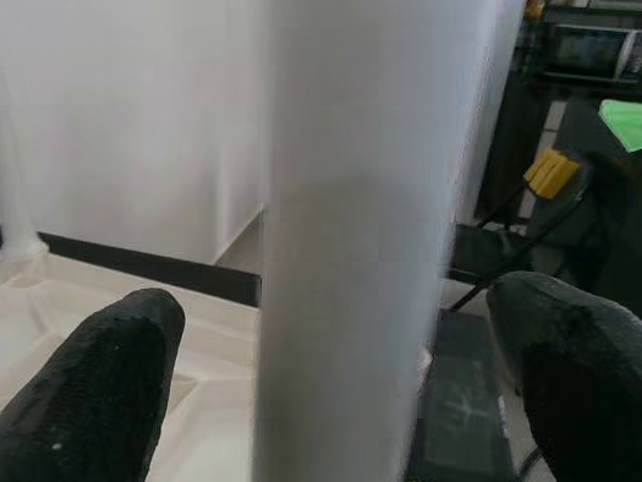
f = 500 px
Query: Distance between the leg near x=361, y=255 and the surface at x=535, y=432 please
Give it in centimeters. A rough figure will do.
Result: Around 5 cm.
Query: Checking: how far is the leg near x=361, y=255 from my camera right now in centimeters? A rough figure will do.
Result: Estimated at 7 cm.
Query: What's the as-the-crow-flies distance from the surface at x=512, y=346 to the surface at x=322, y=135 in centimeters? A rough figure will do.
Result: I'd say 5 cm.
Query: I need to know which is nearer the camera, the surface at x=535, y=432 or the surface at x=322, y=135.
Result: That would be the surface at x=322, y=135.
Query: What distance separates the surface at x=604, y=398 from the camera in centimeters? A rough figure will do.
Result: Estimated at 7 cm.
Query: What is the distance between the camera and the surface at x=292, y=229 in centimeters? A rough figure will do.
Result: Close to 7 cm.
